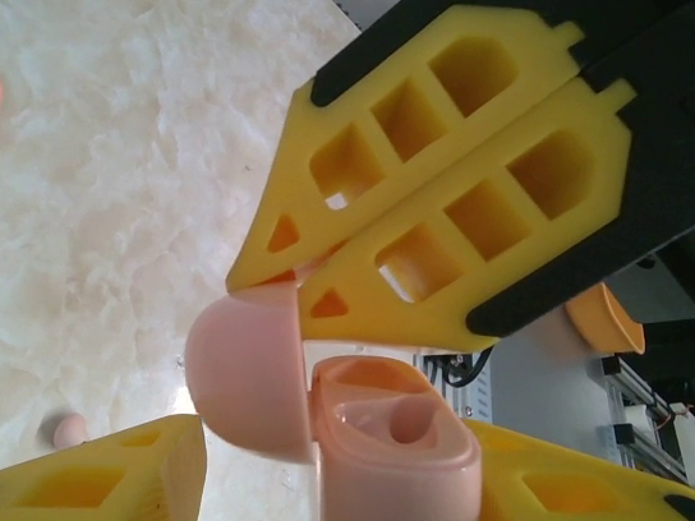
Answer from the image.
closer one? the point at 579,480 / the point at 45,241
The nearer to the camera, of the point at 579,480 and the point at 45,241, is the point at 579,480.
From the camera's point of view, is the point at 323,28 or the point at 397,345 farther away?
Comparing how far the point at 397,345 and the point at 323,28 are from the camera, the farther is the point at 323,28.
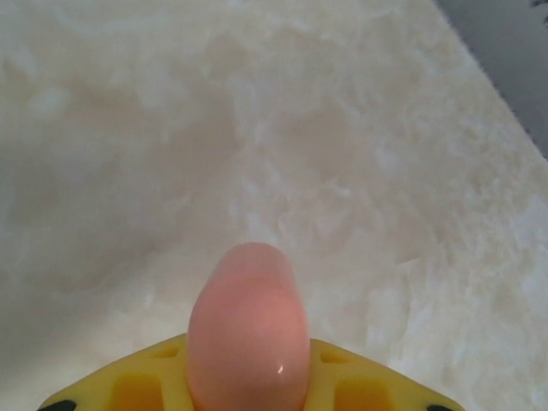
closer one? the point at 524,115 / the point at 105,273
The nearer to the camera, of the point at 524,115 and the point at 105,273, is the point at 105,273.
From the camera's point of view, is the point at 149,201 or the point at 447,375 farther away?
Comparing how far the point at 447,375 and the point at 149,201 are from the camera, the farther is the point at 447,375.
